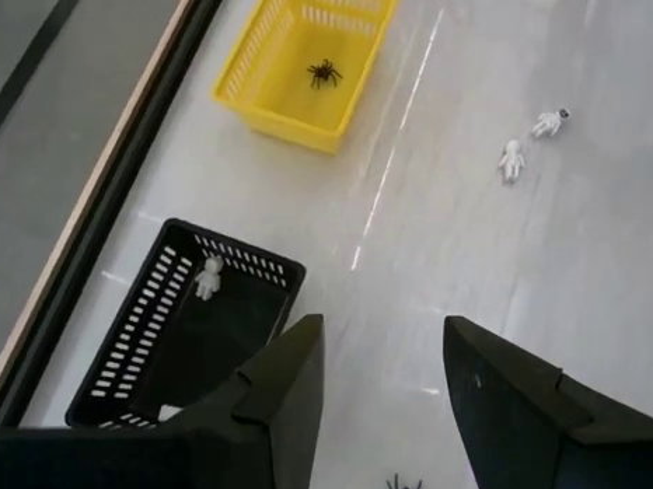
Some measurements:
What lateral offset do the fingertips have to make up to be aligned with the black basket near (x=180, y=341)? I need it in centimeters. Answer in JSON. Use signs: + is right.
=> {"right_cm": -14.1}
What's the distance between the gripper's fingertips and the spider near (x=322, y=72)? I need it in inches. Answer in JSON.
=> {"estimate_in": 14.5}
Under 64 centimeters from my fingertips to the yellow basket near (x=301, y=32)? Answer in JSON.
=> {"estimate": true}
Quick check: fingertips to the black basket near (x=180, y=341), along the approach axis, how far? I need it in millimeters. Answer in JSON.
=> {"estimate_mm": 217}
